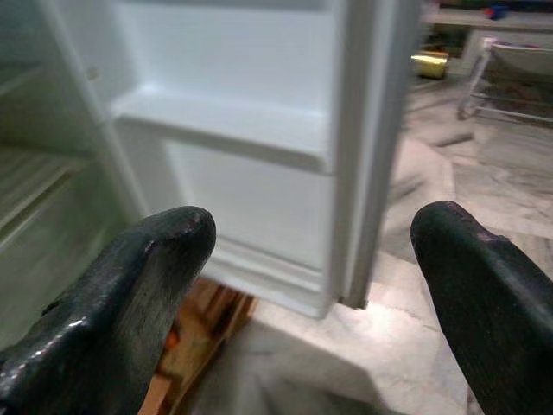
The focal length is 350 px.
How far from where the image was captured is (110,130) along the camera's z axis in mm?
510

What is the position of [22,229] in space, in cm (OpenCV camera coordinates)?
(-41.0, 4.1, 56.0)

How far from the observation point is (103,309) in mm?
58

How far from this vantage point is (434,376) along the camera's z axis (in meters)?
0.844

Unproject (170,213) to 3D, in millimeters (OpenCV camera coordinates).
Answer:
(-27, 3, 90)

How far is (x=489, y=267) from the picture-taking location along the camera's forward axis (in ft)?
0.227

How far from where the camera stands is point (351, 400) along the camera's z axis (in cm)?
82.6

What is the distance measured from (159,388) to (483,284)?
0.895 m

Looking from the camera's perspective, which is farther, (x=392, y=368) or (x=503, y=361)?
(x=392, y=368)

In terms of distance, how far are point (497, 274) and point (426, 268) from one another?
0.097 feet

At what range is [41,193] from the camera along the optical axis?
612mm

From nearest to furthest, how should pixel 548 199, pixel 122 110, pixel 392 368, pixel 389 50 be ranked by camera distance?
pixel 389 50 < pixel 122 110 < pixel 392 368 < pixel 548 199

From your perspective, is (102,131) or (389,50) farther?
(102,131)

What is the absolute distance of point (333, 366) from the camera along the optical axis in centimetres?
87.7

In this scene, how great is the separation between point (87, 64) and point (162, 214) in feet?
1.529

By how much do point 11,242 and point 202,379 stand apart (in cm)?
54.8

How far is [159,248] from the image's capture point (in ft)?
0.236

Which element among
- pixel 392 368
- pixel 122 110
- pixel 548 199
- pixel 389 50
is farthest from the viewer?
pixel 548 199

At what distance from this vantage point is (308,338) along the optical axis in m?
0.924

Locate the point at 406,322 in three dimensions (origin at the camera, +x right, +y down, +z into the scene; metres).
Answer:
(0.349, 0.321, 0.939)

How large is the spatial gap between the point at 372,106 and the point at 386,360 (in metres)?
0.731

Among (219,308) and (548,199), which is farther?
(548,199)

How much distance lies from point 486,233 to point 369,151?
1.107 feet
